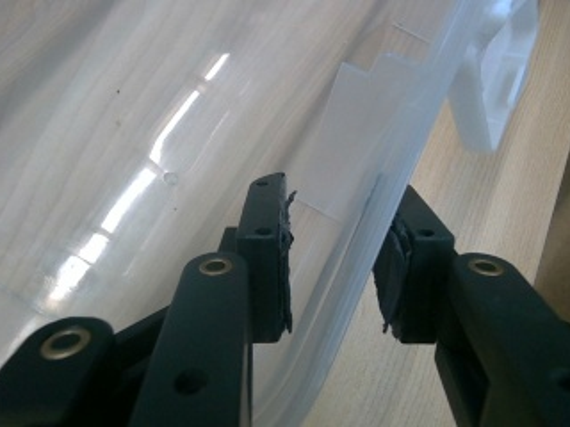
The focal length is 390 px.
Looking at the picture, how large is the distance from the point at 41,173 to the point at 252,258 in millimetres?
136

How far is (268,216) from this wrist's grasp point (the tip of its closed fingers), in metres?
0.022

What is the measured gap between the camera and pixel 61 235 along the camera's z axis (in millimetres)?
164

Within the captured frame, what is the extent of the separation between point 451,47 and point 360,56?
0.135 m

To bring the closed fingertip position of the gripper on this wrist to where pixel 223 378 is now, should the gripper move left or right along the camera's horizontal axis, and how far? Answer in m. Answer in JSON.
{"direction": "left", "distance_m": 0.017}

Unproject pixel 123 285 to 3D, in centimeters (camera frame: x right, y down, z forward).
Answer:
(-6.6, 2.9, 16.0)

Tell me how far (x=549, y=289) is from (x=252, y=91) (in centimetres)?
18.0

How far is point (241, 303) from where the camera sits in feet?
0.219

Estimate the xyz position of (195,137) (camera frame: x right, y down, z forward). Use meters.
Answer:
(-0.042, -0.036, 0.183)

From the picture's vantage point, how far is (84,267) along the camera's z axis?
0.527ft

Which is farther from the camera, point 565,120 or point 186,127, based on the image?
point 565,120

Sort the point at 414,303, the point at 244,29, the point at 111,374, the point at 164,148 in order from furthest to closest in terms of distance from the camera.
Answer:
the point at 244,29 > the point at 164,148 > the point at 414,303 > the point at 111,374

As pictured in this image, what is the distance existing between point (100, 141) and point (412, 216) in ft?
0.487

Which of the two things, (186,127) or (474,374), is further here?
(186,127)

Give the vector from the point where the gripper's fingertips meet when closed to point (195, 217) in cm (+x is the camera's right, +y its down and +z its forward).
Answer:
(-4.8, 0.6, 6.4)

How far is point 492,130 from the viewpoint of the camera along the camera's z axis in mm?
131

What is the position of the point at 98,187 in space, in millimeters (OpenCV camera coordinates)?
(-81, -11, 172)

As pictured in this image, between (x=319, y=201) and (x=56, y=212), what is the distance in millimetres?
114

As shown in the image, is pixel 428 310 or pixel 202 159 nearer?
pixel 428 310

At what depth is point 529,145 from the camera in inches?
7.91

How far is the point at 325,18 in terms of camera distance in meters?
0.214

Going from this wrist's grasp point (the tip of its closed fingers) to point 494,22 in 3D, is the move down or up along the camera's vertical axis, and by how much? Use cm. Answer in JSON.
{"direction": "up", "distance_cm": 4.4}

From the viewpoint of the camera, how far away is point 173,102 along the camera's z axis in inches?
7.41

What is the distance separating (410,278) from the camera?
0.267 ft

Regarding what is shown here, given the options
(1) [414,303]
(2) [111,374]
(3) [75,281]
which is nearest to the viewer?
(2) [111,374]

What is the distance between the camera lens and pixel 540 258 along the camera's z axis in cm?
19.6

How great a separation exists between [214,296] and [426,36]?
21.0 centimetres
